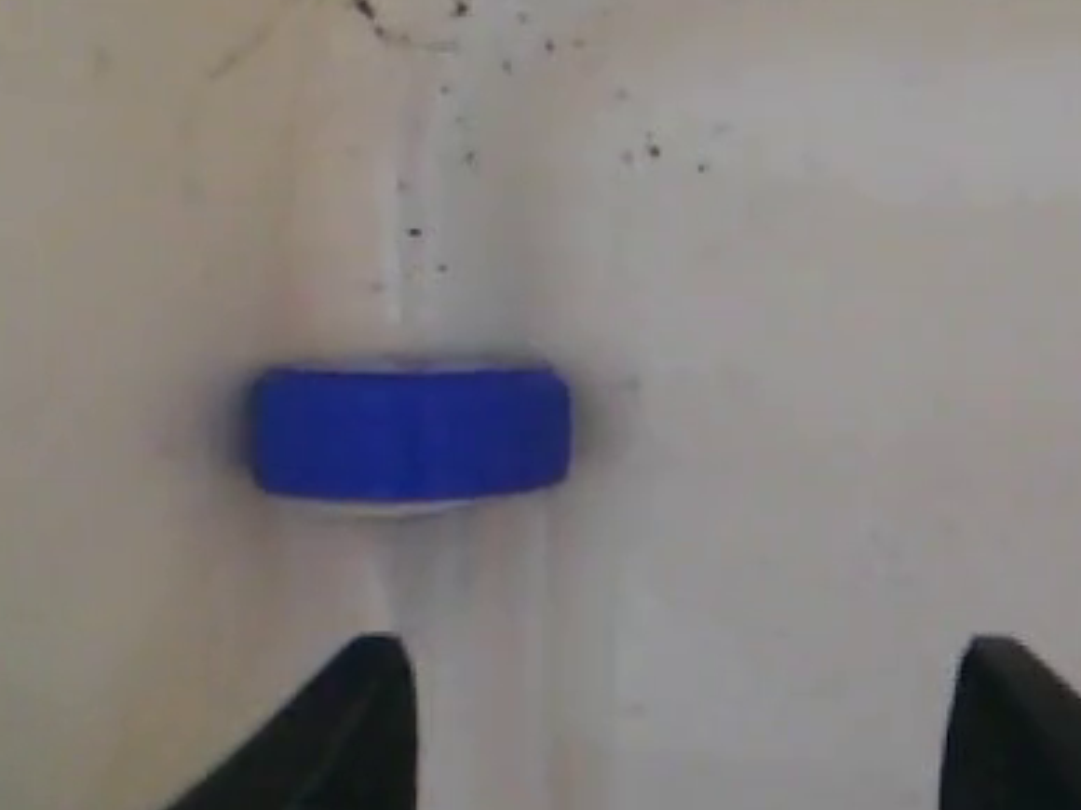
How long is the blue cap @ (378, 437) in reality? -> 34 mm.
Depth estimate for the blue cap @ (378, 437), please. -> 139 mm.
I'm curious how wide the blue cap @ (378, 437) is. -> 14 mm.
